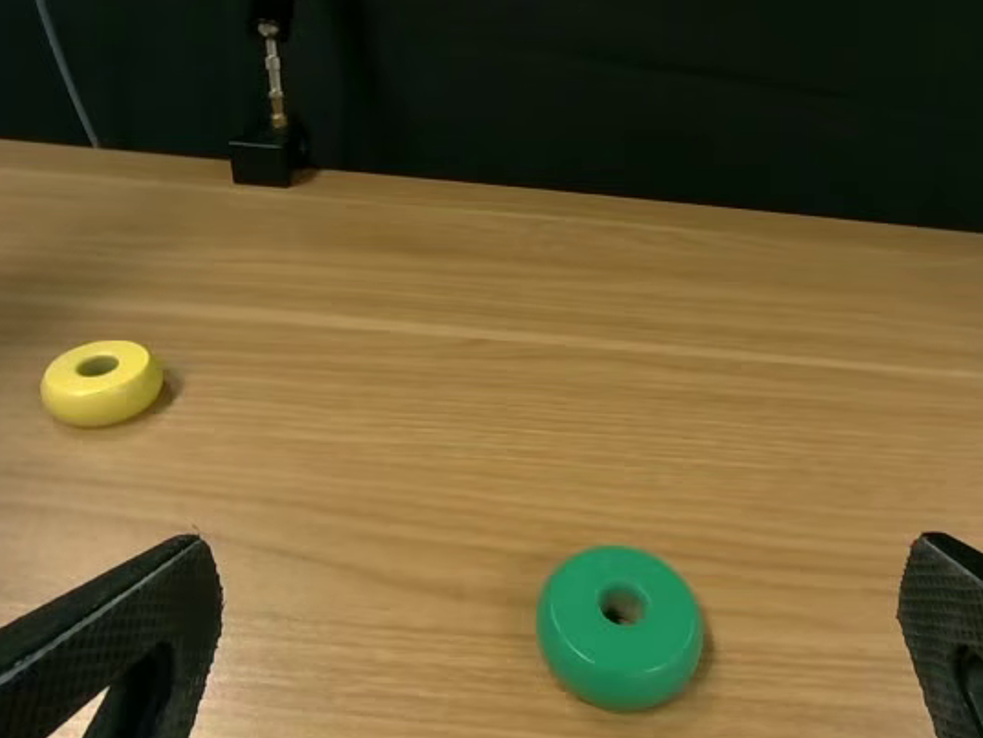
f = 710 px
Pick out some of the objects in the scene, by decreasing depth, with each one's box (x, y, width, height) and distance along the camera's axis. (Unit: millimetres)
1. yellow ring: [40, 341, 123, 86], 318 mm
2. green ring: [536, 546, 167, 165], 227 mm

